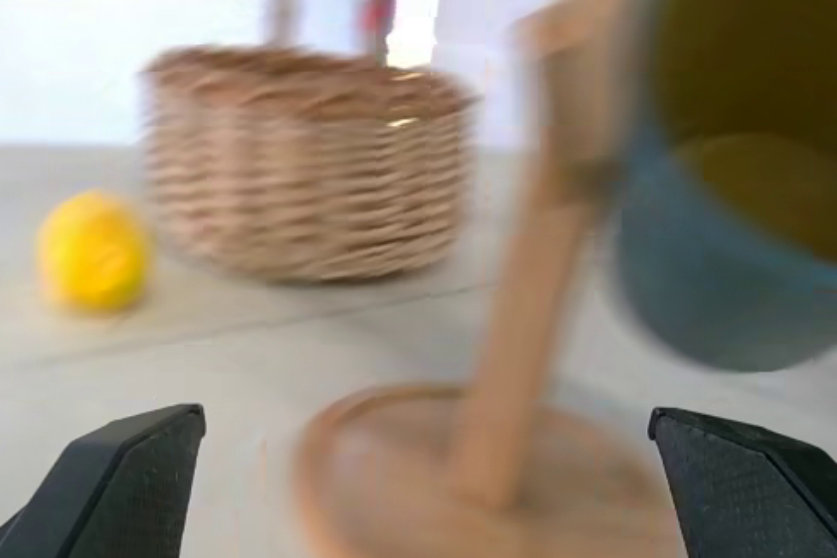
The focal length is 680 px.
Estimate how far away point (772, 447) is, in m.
0.079
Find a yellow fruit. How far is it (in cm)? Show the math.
Position in the image: (93, 239)
Edge pixels: (95, 191), (95, 311)
Size in pixels = 311 - 191 = 120 px
True size ≈ 5.8 cm
Distance = focal length * true size / size in pixels = 680 * 5.8 / 120 = 32.9 cm
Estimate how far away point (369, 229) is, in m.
0.377
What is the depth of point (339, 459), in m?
0.236
